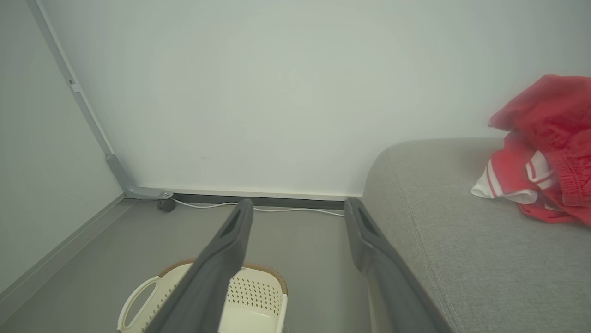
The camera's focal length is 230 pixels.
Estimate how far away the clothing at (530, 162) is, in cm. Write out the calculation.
Actual size ~ 15.8 cm
Opposite edges: (530, 85), (530, 216)
Size in the image = 216 - 85 = 131 px
Distance = focal length * actual size / size in the image = 230 * 15.8 / 131 = 27.7 cm
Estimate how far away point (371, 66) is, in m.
0.591
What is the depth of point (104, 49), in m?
0.676
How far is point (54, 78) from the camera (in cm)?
67.9
